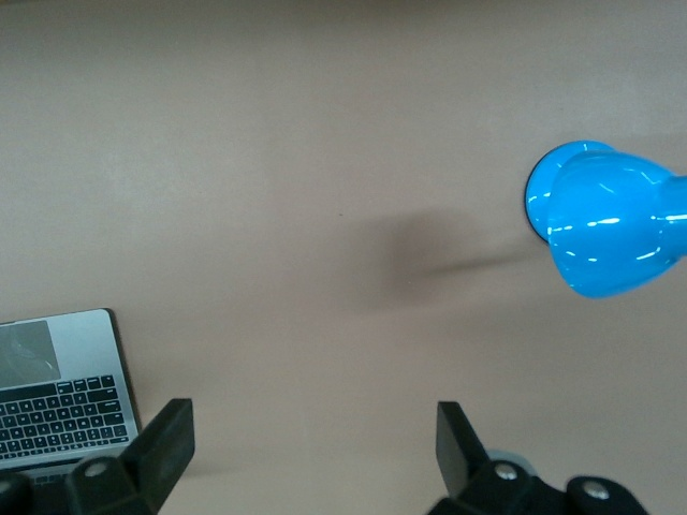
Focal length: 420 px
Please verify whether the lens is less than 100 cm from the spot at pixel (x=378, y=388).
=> yes
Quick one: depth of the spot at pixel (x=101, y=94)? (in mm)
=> That's 521 mm.
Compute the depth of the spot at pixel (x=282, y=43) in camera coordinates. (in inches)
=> Roughly 20.2 in from the viewpoint.
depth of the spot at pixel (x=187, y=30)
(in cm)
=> 51.1 cm from the camera.
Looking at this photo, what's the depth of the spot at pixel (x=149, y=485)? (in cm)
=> Looks like 11.7 cm.
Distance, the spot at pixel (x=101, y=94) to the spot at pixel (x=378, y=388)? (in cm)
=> About 52.8 cm apart.
